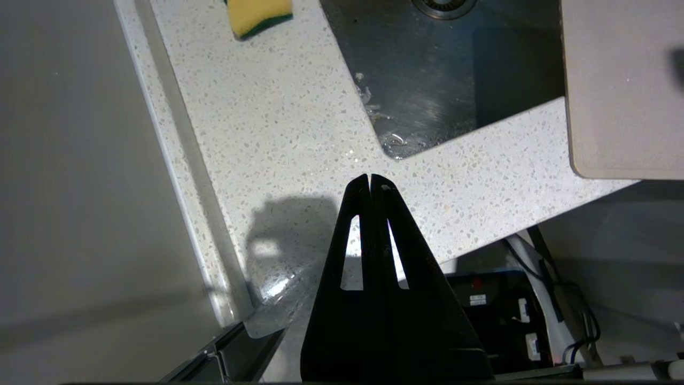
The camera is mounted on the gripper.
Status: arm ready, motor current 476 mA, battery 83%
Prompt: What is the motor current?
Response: 476 mA

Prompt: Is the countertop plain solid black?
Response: No, it's white with speckles.

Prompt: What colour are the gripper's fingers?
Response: Black

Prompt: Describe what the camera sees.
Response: The camera looks down at a speckled white countertop with a metal sink set into it and a sponge near the top edge. A flat beige board lies at the right, and a black gripper points in from the bottom. Below the counter on the right there are dark objects and some cables.

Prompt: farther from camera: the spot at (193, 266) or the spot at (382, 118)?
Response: The spot at (382, 118) is farther.

